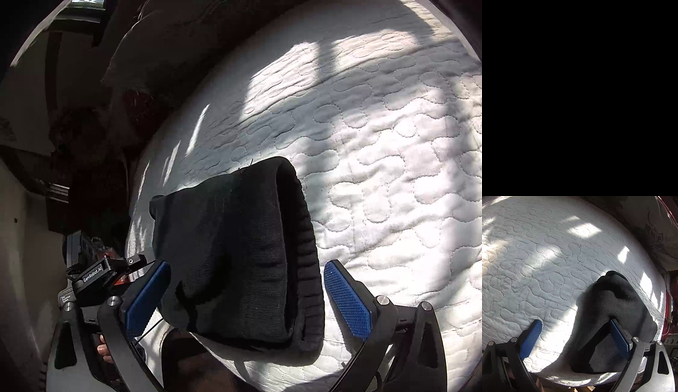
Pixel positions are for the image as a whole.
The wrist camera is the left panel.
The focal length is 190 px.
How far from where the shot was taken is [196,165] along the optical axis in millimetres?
231

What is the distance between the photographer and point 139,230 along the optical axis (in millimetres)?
413

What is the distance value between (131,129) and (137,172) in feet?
0.621

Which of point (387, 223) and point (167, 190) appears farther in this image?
point (167, 190)

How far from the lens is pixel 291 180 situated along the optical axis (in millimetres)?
113

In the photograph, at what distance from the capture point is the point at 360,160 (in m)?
0.095

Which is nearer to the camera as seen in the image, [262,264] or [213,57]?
[262,264]

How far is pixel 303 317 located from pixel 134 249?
1.573 feet

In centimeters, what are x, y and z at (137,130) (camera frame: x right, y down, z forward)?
(-44.5, -31.5, 62.3)

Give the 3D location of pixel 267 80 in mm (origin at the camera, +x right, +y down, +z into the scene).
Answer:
(24, -137, 167)

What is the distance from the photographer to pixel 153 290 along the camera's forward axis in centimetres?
8.4

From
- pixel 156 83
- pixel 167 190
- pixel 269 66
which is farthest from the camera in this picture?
pixel 156 83

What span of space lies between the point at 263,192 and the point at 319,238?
4.7 centimetres

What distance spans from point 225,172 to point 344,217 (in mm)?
128

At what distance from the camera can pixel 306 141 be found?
0.411ft

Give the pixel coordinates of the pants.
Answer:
[241, 250]

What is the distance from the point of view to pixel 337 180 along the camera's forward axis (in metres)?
0.105

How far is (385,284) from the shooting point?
7.3cm
